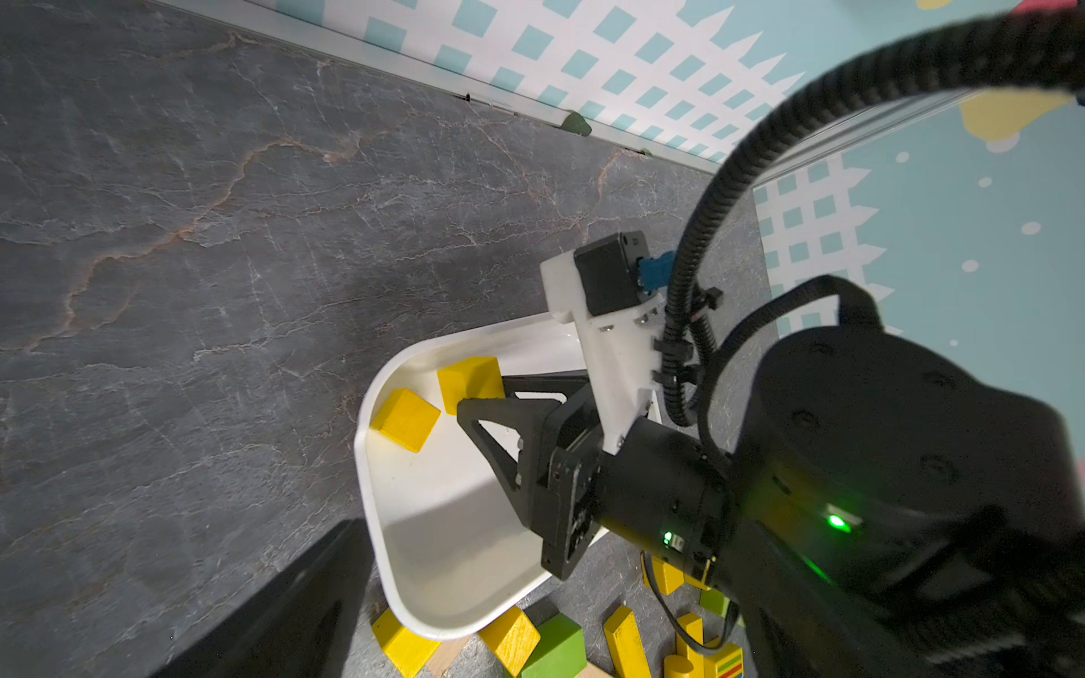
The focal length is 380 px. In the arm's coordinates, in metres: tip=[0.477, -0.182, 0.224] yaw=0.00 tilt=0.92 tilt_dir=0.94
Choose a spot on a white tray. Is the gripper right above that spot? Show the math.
White tray: at (458, 552)
Where the gripper would land: (361, 468)
Error right in the image ≈ 0.072 m
Error up in the image ≈ -0.060 m
Image right, in the arm's axes = (cos(yaw), sin(yaw)) = (cos(0.00), sin(0.00)) = (1.000, 0.000)
Image up, in the arm's axes = (-sin(yaw), cos(yaw)) = (0.000, 1.000)
Move = error right × image right + error up × image up = 0.072 × (1.000, 0.000) + (-0.060) × (0.000, 1.000) = (0.072, -0.060) m
New position = tip + move = (0.477, -0.182) + (0.072, -0.060) = (0.549, -0.242) m
Distance to move = √(0.072² + (-0.060)²) = 0.094 m
Lined up (within 0.02 m)? 0.094 ≥ 0.02, so no
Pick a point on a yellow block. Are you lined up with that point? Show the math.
Yellow block: at (472, 377)
Where the gripper would land: (361, 468)
Error right in the image ≈ 0.047 m
Error up in the image ≈ 0.054 m
Image right, in the arm's axes = (cos(yaw), sin(yaw)) = (cos(0.00), sin(0.00)) = (1.000, 0.000)
Image up, in the arm's axes = (-sin(yaw), cos(yaw)) = (0.000, 1.000)
Move = error right × image right + error up × image up = 0.047 × (1.000, 0.000) + 0.054 × (0.000, 1.000) = (0.047, 0.054) m
New position = tip + move = (0.477, -0.182) + (0.047, 0.054) = (0.524, -0.128) m
Distance to move = √(0.047² + 0.054²) = 0.072 m
Lined up (within 0.02 m)? 0.072 ≥ 0.02, so no
